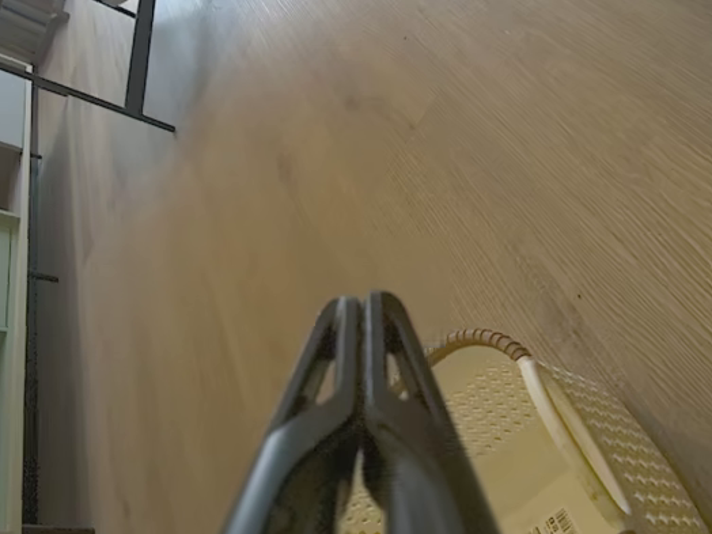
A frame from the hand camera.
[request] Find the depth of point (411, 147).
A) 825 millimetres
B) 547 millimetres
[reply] A
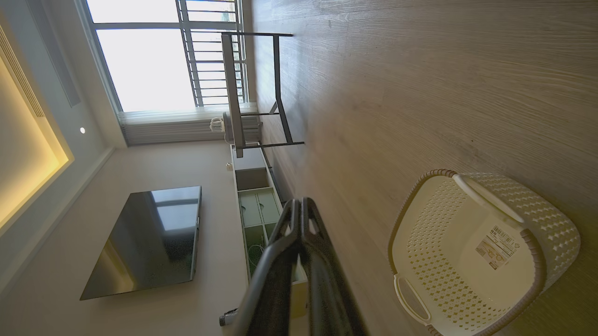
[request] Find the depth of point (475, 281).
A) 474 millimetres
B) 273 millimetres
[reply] A
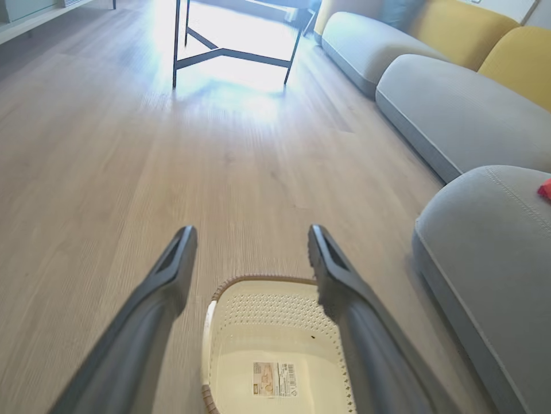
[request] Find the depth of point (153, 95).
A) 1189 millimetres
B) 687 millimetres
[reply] A
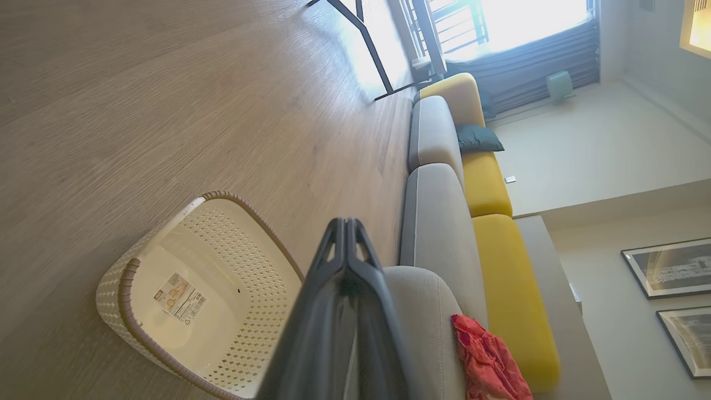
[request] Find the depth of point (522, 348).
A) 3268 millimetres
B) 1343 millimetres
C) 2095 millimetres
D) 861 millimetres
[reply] B
